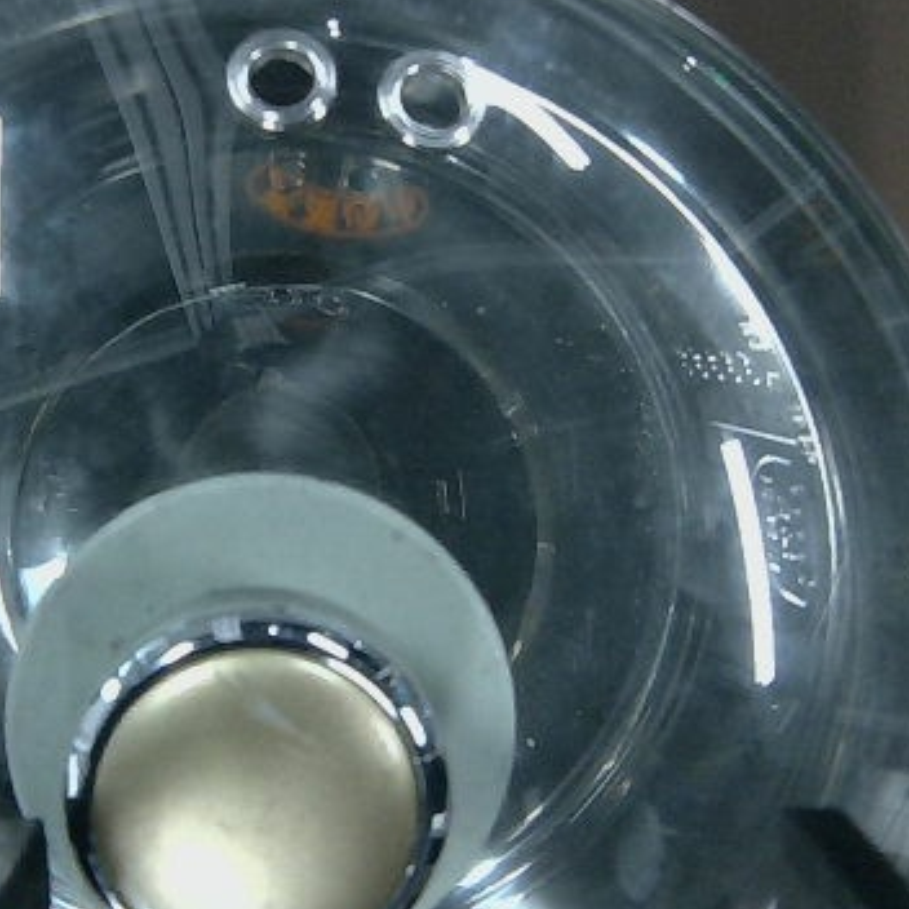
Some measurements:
<question>what correction lines the end effector up with the metal knob? horizontal and vertical
Roughly is fine.</question>
<answer>left by 2cm and up by 2cm</answer>
<question>Distance of the metal knob from the lens? Roughly is fine.</question>
<answer>~14cm</answer>
